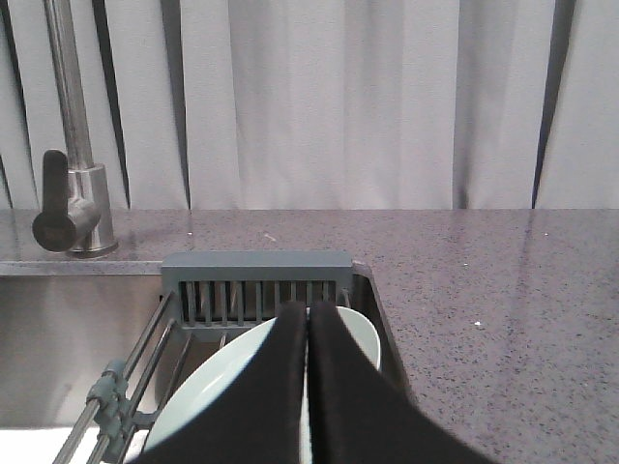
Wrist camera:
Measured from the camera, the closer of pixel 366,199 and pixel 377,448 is pixel 377,448.
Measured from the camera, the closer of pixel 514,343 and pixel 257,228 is pixel 514,343.
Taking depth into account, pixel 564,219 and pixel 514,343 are 295 mm apart.
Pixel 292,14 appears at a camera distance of 543 mm.
